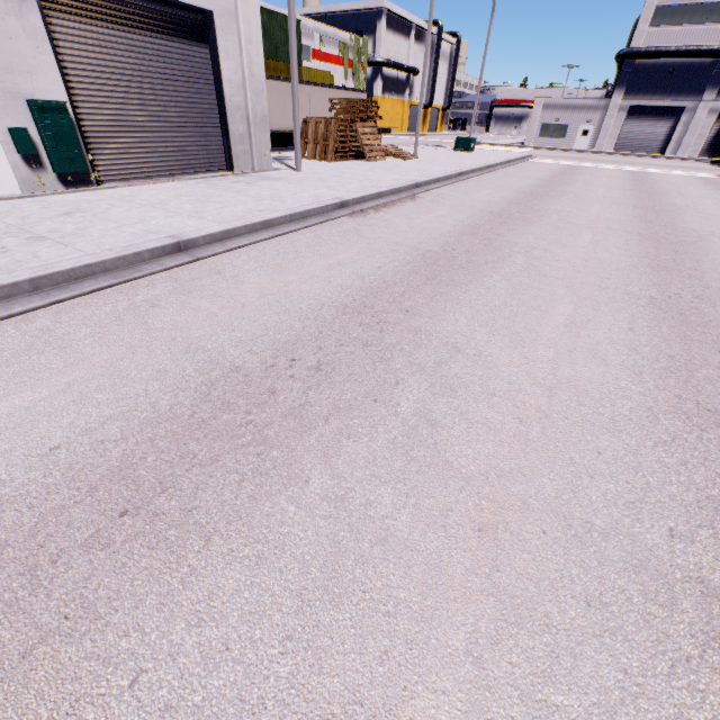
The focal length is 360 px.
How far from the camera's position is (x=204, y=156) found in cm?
1300

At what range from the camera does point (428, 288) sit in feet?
18.2

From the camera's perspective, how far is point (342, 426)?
9.80ft

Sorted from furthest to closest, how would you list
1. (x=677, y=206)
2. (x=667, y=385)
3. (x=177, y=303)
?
(x=677, y=206), (x=177, y=303), (x=667, y=385)

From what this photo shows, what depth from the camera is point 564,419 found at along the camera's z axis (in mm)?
3189

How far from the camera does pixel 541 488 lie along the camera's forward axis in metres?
2.56

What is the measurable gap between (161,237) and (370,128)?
17.0 meters

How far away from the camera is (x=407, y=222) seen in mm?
9141

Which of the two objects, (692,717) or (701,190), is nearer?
(692,717)

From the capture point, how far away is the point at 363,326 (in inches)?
175

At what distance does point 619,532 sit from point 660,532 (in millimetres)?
279

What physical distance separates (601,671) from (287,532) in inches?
67.7

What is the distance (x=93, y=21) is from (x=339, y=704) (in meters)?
14.5

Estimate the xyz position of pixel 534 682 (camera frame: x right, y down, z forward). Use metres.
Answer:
(0.81, 1.49, 1.67)

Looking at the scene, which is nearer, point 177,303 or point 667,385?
point 667,385

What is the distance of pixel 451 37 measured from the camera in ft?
228

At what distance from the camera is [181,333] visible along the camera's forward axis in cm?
411

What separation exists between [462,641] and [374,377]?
7.23ft

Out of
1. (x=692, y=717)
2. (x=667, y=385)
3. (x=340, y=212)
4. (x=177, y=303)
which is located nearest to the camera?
(x=692, y=717)

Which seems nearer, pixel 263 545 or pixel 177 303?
pixel 263 545

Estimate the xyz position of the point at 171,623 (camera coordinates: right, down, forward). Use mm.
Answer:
(-938, 1313, 1792)

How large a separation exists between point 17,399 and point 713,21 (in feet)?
191

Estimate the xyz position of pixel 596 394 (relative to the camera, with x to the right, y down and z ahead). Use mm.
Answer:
(2310, 335, 3512)
